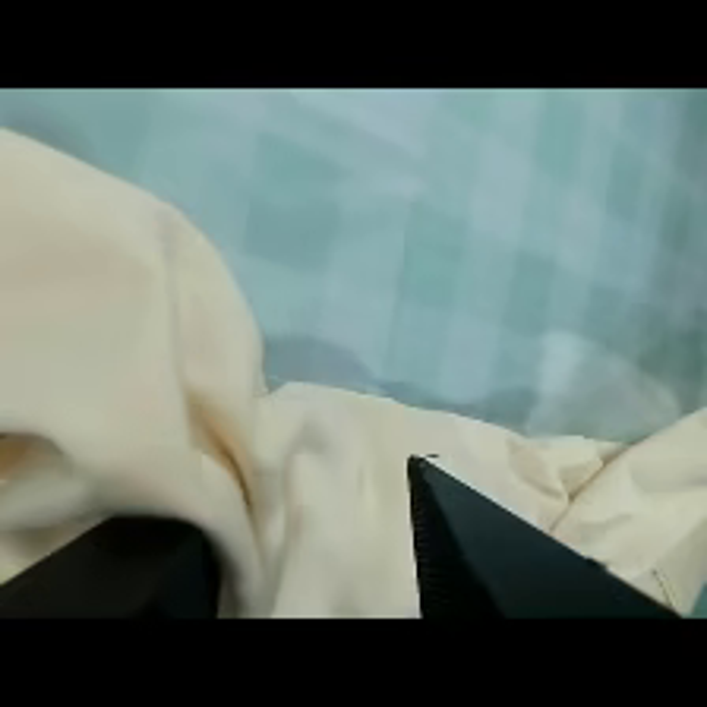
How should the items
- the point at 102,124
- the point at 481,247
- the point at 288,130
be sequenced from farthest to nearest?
the point at 481,247
the point at 288,130
the point at 102,124

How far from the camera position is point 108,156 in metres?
0.206

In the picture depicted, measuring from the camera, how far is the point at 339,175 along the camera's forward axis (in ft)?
0.874

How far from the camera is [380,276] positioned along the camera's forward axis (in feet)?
0.940

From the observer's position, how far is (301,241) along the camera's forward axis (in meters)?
0.257

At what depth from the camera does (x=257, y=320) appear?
24.7 centimetres

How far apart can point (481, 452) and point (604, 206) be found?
15.9 centimetres

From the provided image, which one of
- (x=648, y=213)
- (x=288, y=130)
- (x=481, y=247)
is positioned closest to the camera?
(x=288, y=130)

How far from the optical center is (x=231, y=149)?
23.4 centimetres

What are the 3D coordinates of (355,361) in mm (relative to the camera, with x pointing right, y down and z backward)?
(9, -2, -282)

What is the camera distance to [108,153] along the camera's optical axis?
0.675 ft

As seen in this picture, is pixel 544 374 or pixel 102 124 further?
pixel 544 374

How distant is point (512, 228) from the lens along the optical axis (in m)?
0.345

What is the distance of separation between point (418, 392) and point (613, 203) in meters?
0.183

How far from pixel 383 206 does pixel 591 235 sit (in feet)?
0.536

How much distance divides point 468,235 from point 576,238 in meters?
0.092

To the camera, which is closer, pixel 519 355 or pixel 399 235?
pixel 399 235

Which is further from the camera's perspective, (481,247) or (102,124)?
(481,247)

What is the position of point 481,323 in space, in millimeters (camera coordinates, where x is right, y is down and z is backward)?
(67, -19, -336)

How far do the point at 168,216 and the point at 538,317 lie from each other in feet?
0.699

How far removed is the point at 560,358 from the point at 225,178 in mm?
222

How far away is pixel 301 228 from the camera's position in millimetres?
257

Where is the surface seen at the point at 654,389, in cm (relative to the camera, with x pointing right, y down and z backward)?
(20.4, 1.5, -47.5)
